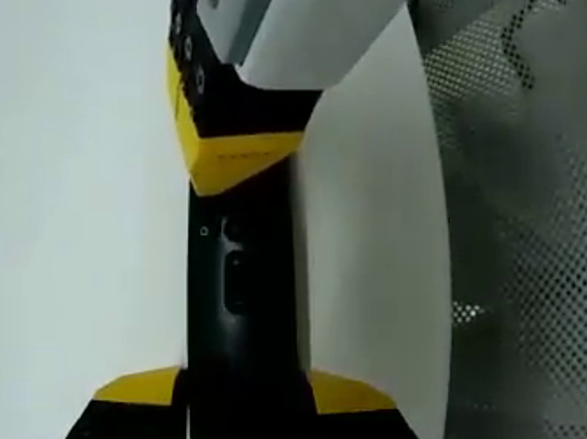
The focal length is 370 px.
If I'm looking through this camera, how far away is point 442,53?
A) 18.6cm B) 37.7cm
A)

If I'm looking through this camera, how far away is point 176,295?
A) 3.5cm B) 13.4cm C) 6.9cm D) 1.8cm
B)

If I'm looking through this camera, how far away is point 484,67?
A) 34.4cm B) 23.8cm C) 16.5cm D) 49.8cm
C)

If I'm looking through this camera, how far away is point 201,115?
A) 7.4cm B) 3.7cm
A)

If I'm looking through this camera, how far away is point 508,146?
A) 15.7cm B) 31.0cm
A)

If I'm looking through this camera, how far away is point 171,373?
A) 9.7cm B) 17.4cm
A)

